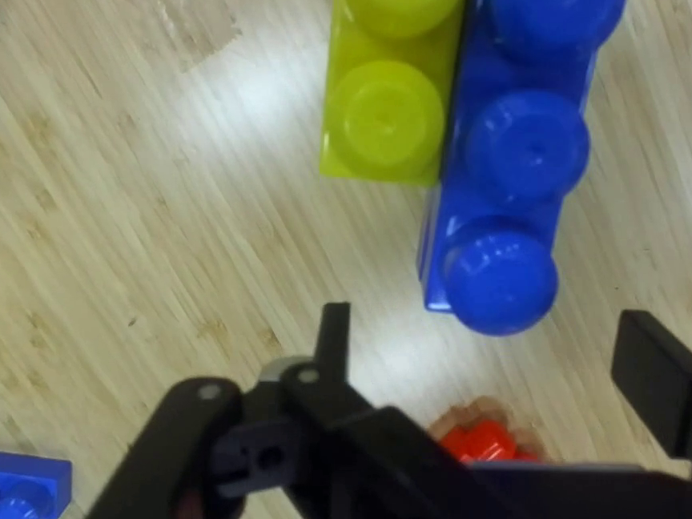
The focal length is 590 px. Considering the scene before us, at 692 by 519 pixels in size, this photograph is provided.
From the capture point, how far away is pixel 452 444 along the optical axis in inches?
13.69

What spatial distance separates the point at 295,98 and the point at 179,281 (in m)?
0.125

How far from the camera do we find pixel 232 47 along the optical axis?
30.5 centimetres

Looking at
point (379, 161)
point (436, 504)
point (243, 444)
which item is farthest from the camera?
point (379, 161)

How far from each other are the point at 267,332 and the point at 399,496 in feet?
0.904

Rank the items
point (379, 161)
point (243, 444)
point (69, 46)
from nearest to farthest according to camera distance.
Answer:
point (243, 444), point (379, 161), point (69, 46)

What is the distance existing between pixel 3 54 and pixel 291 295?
19.4cm

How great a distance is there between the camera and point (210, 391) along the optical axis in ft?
0.365

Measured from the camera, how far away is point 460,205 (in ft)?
0.445

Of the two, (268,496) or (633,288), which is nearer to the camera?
(633,288)

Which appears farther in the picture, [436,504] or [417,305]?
[417,305]

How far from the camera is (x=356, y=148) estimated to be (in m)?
0.132

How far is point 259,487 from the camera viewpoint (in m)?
0.117

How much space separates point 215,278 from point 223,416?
0.244 m

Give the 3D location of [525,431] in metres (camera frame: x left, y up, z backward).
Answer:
(-0.112, -0.107, -0.360)

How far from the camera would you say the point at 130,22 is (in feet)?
1.000

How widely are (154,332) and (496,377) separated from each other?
0.206 m

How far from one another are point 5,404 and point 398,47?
0.357 meters

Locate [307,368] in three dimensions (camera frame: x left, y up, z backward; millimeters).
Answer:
(8, -22, -120)

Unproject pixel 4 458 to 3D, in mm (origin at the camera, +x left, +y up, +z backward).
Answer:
(212, -124, -381)

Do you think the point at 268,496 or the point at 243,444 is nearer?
the point at 243,444

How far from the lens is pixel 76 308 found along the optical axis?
35.5 centimetres

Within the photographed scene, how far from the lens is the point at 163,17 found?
303mm
